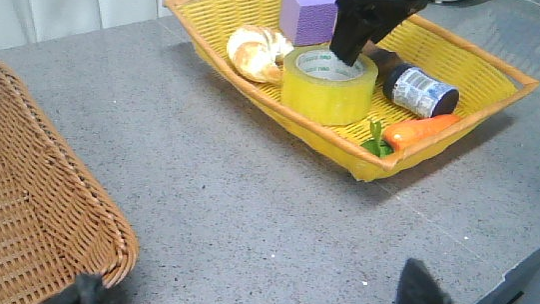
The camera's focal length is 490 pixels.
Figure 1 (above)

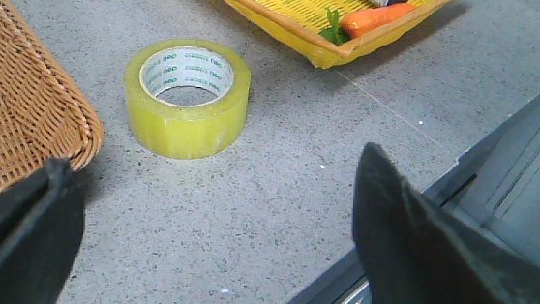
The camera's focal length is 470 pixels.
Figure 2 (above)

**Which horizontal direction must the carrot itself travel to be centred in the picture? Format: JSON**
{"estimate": "left"}

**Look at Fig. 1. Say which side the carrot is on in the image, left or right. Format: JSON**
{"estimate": "right"}

